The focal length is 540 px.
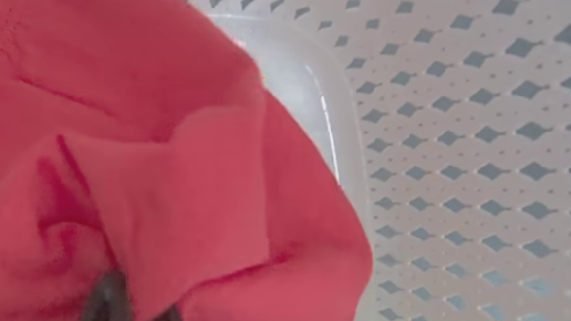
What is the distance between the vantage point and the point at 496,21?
0.648ft

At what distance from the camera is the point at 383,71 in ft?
0.76

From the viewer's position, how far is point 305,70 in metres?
0.25

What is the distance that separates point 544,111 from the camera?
0.635 ft

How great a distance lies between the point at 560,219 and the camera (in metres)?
0.19

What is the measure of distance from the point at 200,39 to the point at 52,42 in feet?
0.16

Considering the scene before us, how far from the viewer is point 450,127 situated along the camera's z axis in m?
0.22

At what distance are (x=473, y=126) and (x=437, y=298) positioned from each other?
2.53 inches

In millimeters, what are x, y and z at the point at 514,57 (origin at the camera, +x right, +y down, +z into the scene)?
(68, -30, 197)

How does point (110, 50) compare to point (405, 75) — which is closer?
point (110, 50)

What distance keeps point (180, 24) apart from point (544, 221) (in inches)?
5.12

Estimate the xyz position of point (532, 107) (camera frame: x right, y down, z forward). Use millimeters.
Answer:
(74, -14, 195)

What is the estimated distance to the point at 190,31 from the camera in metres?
0.17

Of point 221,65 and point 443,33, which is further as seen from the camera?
point 443,33

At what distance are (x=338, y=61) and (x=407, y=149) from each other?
0.152 ft

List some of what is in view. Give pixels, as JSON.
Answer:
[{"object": "red jersey", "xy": [39, 126]}]

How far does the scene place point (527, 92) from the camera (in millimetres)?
196
